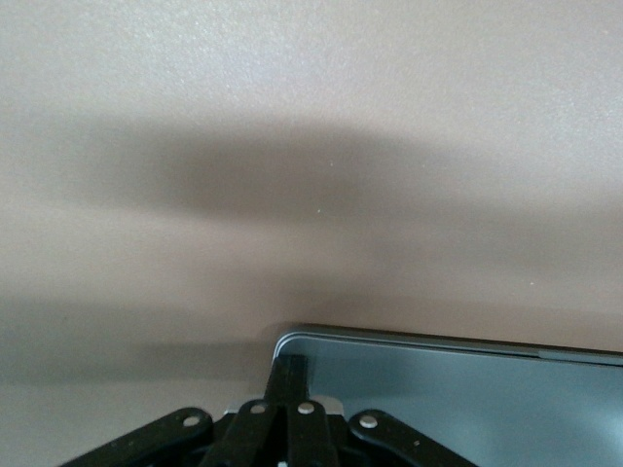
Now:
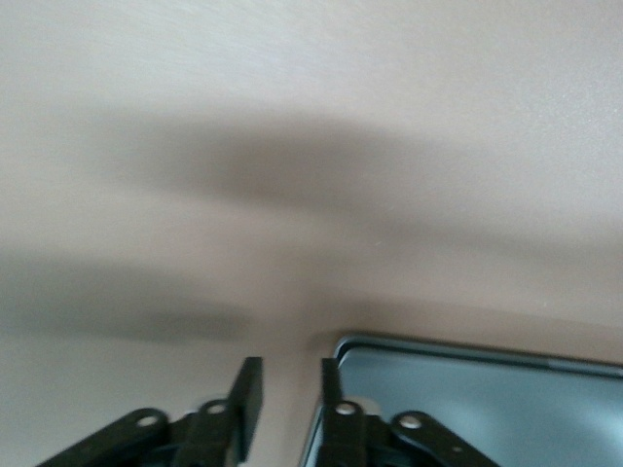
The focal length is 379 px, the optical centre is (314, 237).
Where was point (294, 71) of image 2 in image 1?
out of view
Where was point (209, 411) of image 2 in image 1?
on the gripper
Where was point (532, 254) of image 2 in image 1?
[510, 224]
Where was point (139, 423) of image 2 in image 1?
on the gripper
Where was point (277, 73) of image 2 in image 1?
out of view
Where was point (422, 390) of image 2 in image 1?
[391, 390]
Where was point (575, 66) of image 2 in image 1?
out of view
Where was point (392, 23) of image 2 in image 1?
out of view
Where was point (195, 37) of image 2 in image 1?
out of view
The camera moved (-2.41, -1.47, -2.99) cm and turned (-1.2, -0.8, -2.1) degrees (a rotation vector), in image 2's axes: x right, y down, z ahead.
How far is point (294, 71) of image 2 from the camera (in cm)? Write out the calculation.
Same point in image 1: out of view, so can't triangulate
Depth by eye: about 14.9 cm
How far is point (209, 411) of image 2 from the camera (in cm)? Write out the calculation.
Same point in image 1: it moves with the camera, so can't triangulate
Depth by eye: about 11.6 cm
